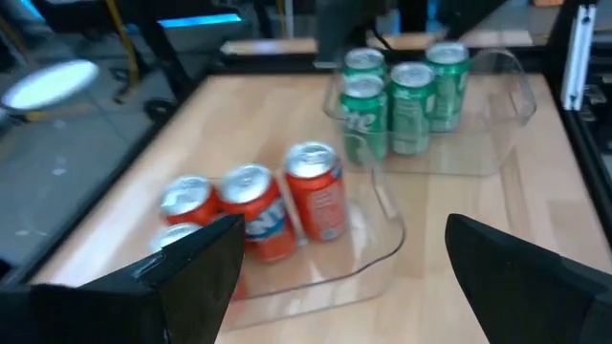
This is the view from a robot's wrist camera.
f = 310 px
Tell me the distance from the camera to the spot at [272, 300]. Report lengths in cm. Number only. 36.4
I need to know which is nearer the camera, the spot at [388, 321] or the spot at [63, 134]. spot at [388, 321]
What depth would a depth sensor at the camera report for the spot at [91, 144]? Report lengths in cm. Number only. 248.5
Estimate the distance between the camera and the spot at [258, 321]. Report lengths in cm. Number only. 35.0
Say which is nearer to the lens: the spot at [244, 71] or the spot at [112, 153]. spot at [244, 71]
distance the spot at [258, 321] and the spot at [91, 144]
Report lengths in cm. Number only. 276.5
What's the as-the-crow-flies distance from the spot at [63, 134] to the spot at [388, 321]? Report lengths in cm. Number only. 328.2
